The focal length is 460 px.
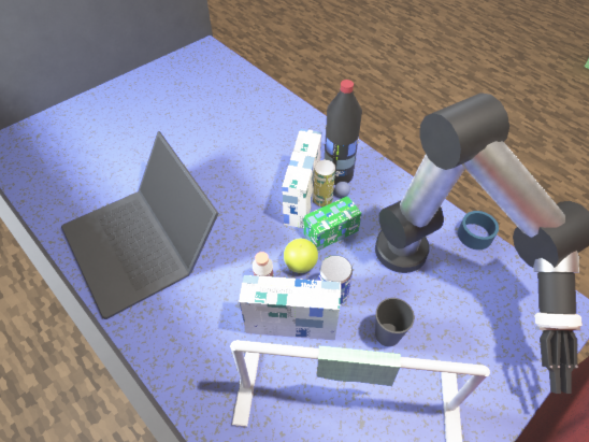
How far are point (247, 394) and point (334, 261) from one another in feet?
1.087

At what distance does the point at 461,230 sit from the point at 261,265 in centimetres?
52.4

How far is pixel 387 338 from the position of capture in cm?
97.5

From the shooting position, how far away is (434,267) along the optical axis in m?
1.148

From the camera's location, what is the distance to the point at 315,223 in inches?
44.75

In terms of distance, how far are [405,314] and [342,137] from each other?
0.464 m

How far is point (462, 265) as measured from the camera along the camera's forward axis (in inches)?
45.30

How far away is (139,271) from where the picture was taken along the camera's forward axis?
3.720ft

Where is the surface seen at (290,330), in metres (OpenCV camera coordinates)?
(-0.008, 0.239, 1.014)

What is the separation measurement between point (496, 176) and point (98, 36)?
1.292 m

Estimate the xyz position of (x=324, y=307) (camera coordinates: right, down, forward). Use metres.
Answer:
(0.059, 0.170, 0.916)

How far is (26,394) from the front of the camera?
184.0cm

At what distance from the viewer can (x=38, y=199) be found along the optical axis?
1290 millimetres

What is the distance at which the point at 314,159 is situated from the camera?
3.813 feet

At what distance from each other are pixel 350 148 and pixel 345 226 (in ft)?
0.680

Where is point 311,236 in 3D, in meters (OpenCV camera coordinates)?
(0.042, 0.038, 1.166)

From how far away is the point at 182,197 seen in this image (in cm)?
112.7
